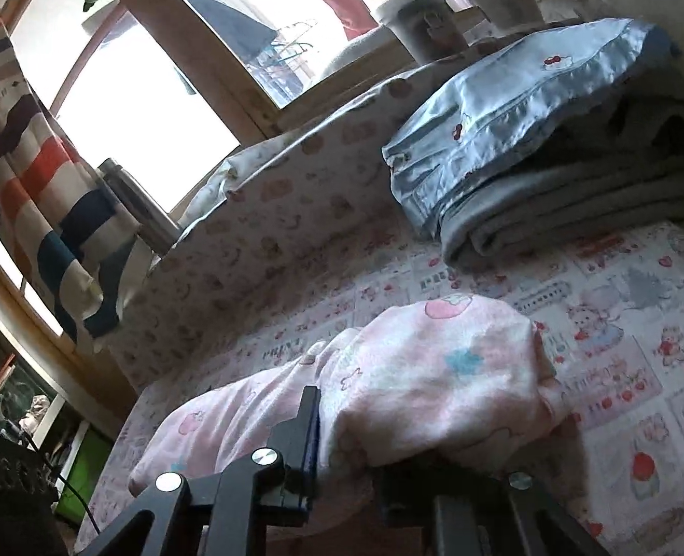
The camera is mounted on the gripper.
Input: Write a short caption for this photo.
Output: Robot gripper at a crumpled cloth on a bed
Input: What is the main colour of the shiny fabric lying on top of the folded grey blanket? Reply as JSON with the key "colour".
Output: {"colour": "light blue"}
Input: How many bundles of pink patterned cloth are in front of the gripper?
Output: There is one bundle of pink patterned cloth.
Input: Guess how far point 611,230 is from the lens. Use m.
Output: 0.16 metres.
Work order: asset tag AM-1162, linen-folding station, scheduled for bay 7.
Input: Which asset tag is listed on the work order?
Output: AM-1162
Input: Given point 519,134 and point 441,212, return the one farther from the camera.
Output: Point 441,212.
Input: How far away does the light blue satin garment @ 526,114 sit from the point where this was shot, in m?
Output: 0.18 metres.
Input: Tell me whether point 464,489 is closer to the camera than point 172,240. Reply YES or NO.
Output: YES.
